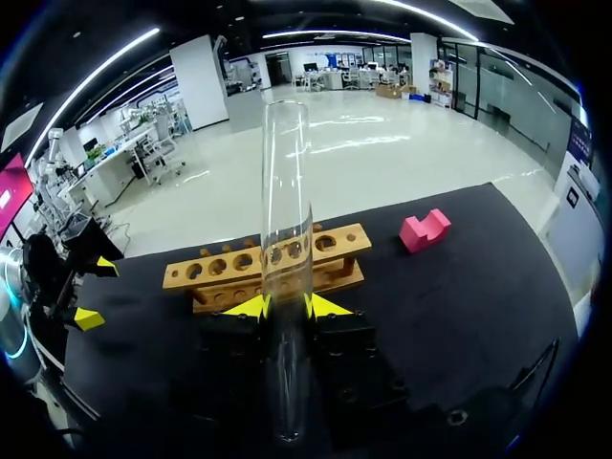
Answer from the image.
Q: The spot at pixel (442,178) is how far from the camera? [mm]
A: 1739 mm
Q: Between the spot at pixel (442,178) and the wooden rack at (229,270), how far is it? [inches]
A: 92.5 in
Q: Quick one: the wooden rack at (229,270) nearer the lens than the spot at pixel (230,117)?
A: Yes
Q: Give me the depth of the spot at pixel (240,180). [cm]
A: 212.1 cm
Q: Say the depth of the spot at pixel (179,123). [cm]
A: 409.6 cm
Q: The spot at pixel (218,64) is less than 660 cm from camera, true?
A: Yes
